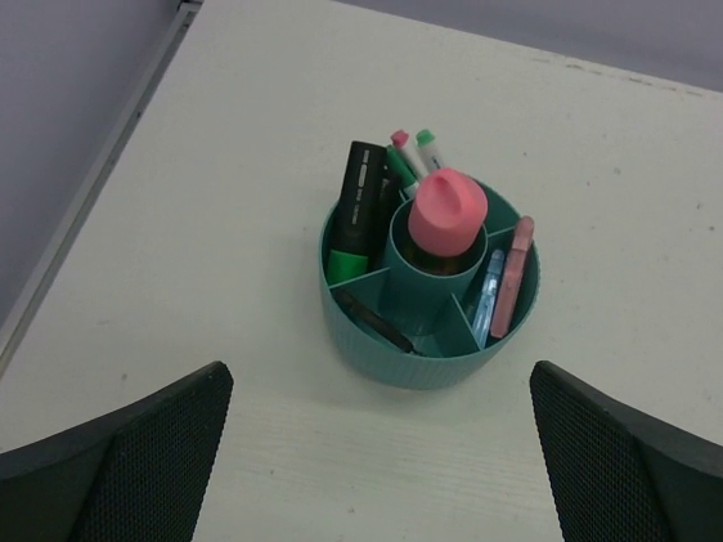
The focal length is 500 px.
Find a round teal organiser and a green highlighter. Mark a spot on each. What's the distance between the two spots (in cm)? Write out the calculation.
Round teal organiser: pixel (430, 308), depth ~ 33.2 cm
Green highlighter: pixel (353, 237), depth ~ 33.0 cm
Difference across the image ~ 6.9 cm
Depth difference = 33.2 - 33.0 = 0.2 cm
Straight-line distance = sqrt(difference across the image**2 + depth difference**2) = sqrt(6.9**2 + 0.2**2) = 6.9 cm
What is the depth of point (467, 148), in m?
0.500
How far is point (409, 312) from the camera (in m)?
0.345
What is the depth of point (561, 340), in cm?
42.3
